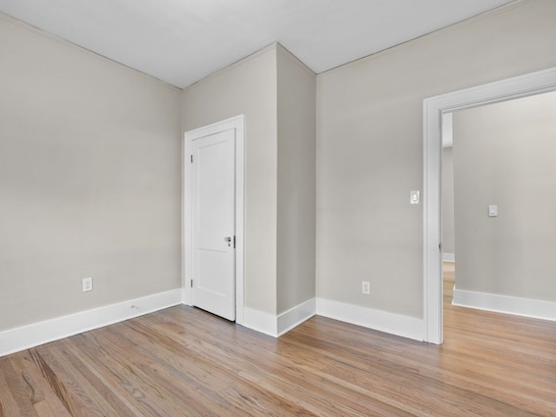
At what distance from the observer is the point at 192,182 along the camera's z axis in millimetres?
3426

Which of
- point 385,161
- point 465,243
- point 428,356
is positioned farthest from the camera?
point 465,243

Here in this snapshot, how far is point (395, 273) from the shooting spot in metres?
2.74

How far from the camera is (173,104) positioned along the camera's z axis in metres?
3.46

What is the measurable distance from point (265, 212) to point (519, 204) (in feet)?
9.42

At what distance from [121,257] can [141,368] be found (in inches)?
49.9

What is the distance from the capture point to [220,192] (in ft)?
10.2

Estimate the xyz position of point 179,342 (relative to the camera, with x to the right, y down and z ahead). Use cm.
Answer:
(-86, 117, 248)

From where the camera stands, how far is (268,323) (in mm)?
2680

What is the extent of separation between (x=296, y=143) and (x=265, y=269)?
1282 mm

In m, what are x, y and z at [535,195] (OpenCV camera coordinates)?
(2.79, -0.14, 3.28)

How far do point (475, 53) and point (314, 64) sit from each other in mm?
1390

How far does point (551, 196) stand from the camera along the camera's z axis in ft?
10.5

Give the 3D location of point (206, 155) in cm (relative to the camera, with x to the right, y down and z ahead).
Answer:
(-82, -60, 327)

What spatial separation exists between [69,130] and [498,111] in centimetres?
456

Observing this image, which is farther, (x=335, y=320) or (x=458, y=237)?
(x=458, y=237)

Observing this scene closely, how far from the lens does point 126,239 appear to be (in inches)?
118

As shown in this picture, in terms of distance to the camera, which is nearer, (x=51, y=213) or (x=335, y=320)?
(x=51, y=213)

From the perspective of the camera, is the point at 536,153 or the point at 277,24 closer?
the point at 277,24

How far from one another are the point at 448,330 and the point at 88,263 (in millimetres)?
3497

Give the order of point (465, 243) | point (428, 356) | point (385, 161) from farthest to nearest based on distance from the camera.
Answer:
1. point (465, 243)
2. point (385, 161)
3. point (428, 356)

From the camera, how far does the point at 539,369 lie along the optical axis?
6.99ft

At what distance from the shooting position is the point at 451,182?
22.2ft
